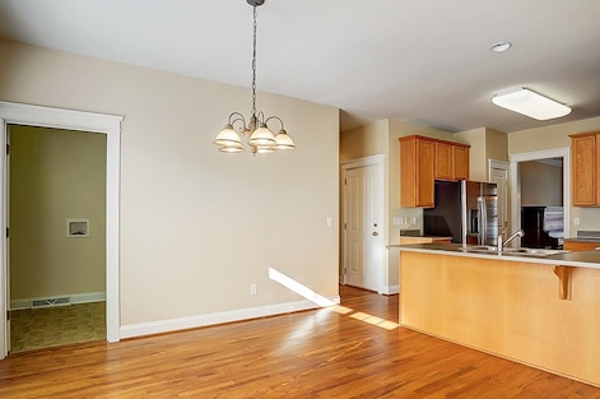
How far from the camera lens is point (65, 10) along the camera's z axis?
282cm

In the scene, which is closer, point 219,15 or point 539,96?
point 219,15

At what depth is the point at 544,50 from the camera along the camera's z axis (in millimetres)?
3304

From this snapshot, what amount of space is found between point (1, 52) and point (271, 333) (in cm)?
341

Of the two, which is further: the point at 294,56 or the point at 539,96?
the point at 539,96

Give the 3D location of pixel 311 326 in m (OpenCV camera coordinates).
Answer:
(0.13, 1.37, 3.94)

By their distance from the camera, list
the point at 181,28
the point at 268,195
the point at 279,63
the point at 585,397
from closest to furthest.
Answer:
the point at 585,397, the point at 181,28, the point at 279,63, the point at 268,195

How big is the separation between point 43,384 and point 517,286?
3.66m

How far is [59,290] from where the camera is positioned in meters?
4.99

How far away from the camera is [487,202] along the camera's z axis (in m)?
5.83

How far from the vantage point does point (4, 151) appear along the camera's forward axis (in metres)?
3.25

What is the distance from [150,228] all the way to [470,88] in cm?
379

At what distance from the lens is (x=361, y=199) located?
20.0 ft

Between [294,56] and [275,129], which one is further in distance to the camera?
[275,129]

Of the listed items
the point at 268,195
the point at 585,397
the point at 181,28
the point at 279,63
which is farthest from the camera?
the point at 268,195

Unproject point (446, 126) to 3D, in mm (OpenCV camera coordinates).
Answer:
(2399, -1172, 6137)

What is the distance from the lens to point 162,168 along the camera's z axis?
3.83m

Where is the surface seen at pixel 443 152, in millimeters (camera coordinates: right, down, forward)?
(2285, -733, 5926)

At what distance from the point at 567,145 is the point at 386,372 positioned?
4.97 metres

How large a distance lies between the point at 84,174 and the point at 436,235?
17.1 ft

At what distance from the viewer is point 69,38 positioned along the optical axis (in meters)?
3.23

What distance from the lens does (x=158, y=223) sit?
12.4ft

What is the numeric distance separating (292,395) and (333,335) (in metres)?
1.26
